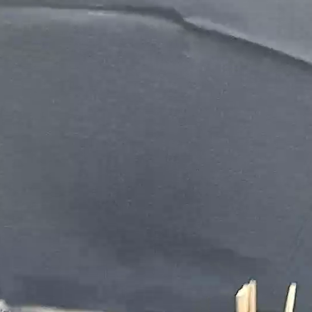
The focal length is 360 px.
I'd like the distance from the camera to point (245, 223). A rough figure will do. 14 inches
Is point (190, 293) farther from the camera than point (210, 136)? yes
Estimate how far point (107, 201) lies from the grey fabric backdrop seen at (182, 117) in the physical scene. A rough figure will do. 4 inches
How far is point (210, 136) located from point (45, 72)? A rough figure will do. 6 inches
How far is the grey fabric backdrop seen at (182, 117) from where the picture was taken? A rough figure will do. 12 inches
